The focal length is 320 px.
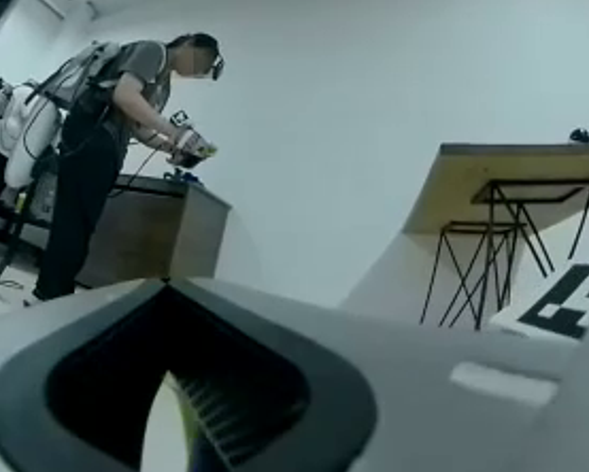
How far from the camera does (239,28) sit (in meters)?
2.05

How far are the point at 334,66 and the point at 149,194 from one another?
1.33 m

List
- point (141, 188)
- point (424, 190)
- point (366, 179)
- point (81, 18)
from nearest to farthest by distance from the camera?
point (424, 190) → point (141, 188) → point (366, 179) → point (81, 18)

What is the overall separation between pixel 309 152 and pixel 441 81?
0.82m

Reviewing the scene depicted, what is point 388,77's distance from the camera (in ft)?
5.82

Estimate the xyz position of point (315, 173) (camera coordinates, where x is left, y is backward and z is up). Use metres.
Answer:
(-0.120, -1.787, 0.327)

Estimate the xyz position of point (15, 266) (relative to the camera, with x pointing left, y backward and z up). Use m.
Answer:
(1.701, -1.600, -0.334)

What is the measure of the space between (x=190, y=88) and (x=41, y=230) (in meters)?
1.71

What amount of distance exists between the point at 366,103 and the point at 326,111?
0.23 metres

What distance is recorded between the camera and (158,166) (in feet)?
6.50

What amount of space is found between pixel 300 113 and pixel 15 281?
186.4cm

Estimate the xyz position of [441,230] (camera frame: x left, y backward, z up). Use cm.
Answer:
(-62.2, -147.4, 0.1)

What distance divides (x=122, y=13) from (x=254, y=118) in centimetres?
214.2

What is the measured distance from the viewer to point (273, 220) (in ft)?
5.88

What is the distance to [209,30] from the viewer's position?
2.10 meters

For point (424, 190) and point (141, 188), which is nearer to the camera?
point (424, 190)

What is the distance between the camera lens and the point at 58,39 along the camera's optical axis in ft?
8.03

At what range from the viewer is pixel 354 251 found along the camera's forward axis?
66.72 inches

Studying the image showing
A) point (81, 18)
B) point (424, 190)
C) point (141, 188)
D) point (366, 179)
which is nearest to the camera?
point (424, 190)

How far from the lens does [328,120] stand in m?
1.81

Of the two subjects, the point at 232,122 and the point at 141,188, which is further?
the point at 232,122

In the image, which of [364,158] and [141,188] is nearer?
[141,188]

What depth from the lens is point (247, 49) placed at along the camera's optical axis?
1992mm
